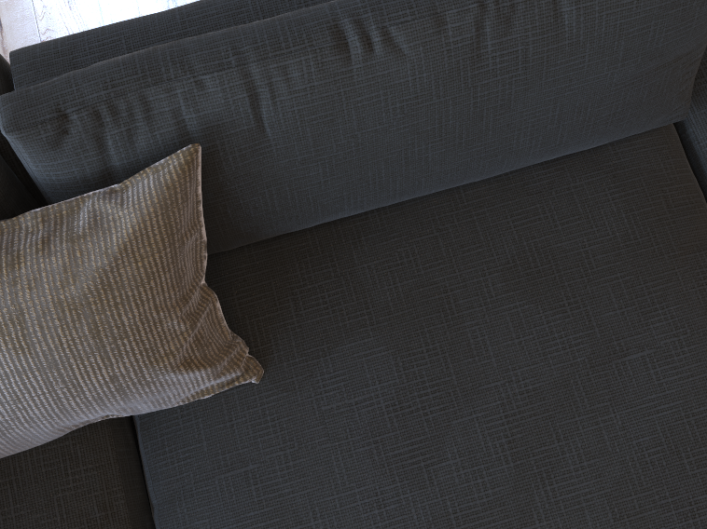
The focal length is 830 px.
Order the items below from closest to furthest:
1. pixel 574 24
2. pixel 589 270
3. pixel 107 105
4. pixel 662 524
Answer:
pixel 107 105 → pixel 574 24 → pixel 662 524 → pixel 589 270

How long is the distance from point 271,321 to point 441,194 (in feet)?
1.08

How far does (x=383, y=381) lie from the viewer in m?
1.20

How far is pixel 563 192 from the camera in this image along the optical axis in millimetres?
1282

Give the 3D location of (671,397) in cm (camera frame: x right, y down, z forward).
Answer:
(45, 19, 120)

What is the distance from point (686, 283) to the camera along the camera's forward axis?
125 centimetres

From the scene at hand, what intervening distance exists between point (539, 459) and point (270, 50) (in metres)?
0.67

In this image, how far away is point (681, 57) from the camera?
1.16 metres

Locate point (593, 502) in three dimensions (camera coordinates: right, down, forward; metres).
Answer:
(0.33, 0.33, 1.16)

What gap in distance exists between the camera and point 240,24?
1.11 m

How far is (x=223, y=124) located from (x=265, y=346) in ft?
1.17

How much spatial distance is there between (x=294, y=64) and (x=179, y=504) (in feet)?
2.09

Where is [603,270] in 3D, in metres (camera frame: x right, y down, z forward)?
(0.37, 0.01, 1.25)

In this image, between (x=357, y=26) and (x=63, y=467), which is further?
(x=63, y=467)

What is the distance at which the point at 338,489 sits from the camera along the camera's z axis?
116 cm

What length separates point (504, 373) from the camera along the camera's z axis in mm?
1202

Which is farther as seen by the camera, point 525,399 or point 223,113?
point 525,399

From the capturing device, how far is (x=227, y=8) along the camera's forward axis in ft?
3.67

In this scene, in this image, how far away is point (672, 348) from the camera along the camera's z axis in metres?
1.22

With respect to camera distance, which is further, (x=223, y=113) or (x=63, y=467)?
(x=63, y=467)

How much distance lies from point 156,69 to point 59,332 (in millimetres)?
341

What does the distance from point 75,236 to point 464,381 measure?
22.7 inches

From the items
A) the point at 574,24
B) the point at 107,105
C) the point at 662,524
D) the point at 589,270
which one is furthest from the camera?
the point at 589,270
